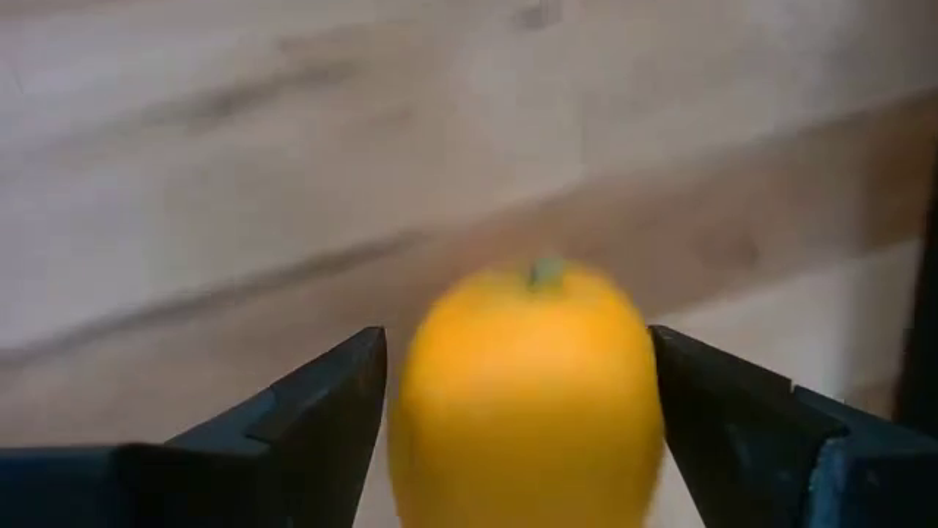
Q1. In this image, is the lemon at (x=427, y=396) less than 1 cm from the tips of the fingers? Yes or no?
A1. No.

